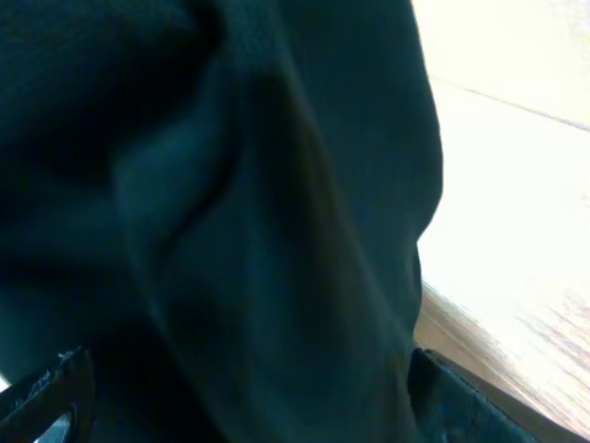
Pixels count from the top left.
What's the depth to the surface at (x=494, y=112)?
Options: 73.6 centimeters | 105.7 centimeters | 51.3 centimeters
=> 51.3 centimeters
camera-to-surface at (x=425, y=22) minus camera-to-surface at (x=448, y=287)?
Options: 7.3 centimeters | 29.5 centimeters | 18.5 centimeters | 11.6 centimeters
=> 18.5 centimeters
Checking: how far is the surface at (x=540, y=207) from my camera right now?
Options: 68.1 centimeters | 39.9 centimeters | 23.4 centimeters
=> 39.9 centimeters
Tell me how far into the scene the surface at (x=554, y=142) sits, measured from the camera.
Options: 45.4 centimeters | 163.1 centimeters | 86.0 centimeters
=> 45.4 centimeters
